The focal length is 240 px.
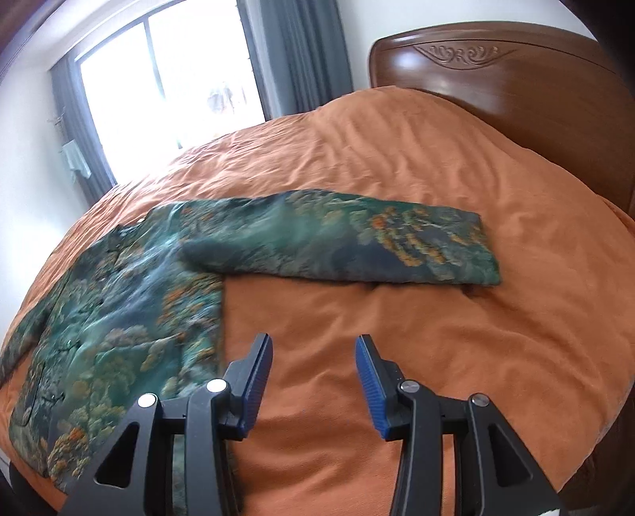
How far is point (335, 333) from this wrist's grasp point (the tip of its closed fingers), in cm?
11.0

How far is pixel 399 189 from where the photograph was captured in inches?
16.36

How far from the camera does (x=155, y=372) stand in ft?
0.675

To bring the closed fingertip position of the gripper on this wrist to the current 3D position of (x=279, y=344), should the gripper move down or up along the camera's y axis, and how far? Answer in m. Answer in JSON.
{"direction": "down", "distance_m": 0.033}

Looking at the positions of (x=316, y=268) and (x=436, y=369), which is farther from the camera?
(x=316, y=268)

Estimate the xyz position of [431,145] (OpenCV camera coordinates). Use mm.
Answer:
(308, -328, 495)

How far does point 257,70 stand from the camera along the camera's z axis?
5.743 ft

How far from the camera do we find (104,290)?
1.192 feet

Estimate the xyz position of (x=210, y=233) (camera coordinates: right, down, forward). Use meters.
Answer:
(-0.159, -0.066, 0.360)

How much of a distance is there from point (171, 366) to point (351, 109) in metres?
1.068

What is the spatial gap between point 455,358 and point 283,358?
6.49 inches

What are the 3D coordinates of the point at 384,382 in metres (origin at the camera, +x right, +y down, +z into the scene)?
(0.027, 0.040, 0.080)

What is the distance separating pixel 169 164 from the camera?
1.070m

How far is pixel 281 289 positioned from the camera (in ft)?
0.952

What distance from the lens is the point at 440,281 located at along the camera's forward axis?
236mm

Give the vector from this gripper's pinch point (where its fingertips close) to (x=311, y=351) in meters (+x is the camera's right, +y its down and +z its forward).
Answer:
(0.000, 0.037, 0.095)

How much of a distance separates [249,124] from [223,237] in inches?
105.44

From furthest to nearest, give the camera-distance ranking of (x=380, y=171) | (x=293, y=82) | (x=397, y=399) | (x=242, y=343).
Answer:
1. (x=293, y=82)
2. (x=380, y=171)
3. (x=242, y=343)
4. (x=397, y=399)

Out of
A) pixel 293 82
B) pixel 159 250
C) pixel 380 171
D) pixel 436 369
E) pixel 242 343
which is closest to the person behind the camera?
pixel 436 369

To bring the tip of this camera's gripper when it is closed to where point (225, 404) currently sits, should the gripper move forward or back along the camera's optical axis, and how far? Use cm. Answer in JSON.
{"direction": "back", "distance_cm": 6.0}

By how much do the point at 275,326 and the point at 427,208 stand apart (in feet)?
0.833

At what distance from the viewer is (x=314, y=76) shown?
1741 millimetres

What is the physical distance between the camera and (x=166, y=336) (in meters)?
0.245

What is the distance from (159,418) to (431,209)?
35.3 centimetres

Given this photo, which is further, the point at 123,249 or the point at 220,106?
the point at 220,106

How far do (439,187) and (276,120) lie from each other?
1.316 meters

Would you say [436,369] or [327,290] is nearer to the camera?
[436,369]
